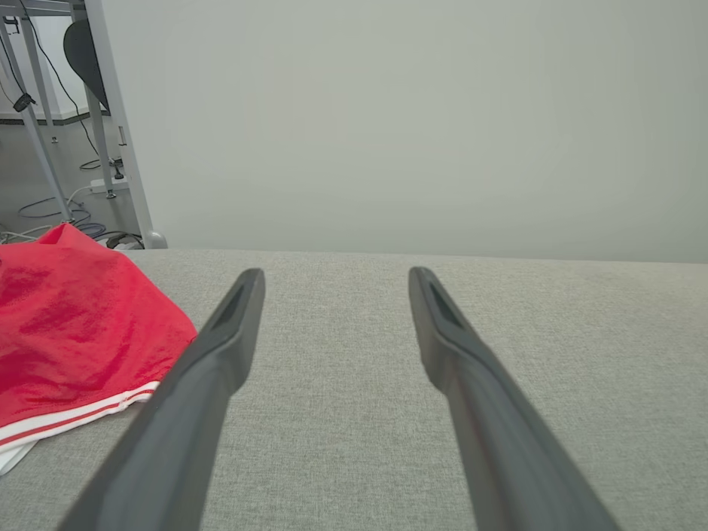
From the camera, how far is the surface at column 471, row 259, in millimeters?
500 millimeters
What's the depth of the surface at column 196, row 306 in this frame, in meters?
0.354 meters
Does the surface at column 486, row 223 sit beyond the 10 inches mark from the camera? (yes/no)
Yes
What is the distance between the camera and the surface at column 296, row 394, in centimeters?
27.6 centimeters
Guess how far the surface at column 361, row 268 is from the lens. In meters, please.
0.441 meters
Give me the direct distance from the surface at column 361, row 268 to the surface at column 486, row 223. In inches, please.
14.0 inches
